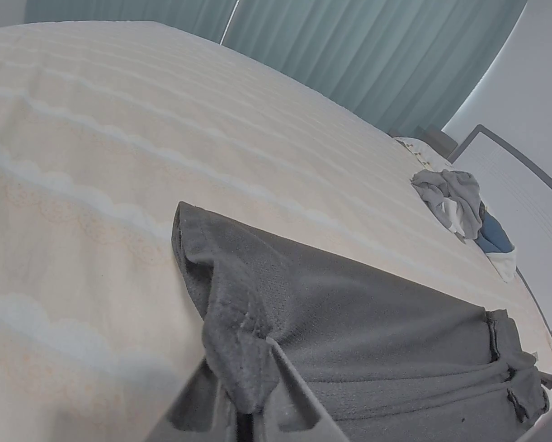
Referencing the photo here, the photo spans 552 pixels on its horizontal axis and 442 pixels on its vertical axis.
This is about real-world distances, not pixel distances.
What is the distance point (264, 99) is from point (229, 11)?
4.143 feet

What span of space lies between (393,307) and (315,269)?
8.4cm

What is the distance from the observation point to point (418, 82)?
1.438m

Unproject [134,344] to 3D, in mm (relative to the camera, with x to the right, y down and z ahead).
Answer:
(-58, 53, 81)

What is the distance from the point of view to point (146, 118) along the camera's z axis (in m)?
0.200

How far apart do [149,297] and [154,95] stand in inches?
10.07

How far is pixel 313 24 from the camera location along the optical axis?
119.7 cm

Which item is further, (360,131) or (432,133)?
(432,133)

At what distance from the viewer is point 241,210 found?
177 mm

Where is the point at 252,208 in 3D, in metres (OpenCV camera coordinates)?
(-0.019, -0.010, 0.186)

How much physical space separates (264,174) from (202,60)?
0.453m

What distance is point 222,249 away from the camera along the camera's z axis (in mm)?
123

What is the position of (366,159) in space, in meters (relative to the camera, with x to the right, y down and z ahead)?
(0.208, -0.139, 0.514)

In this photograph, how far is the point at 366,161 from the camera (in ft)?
1.628

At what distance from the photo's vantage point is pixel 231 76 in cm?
47.7

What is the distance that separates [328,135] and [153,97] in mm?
354

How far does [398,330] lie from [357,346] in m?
0.055

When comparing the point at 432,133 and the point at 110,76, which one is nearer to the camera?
the point at 110,76

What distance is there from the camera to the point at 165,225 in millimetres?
131

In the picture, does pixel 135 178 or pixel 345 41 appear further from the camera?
pixel 345 41

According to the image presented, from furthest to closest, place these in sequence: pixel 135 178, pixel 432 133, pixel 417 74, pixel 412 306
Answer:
pixel 432 133, pixel 417 74, pixel 412 306, pixel 135 178

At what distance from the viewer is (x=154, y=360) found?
8.1 centimetres

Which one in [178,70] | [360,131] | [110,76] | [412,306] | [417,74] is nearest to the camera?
[412,306]
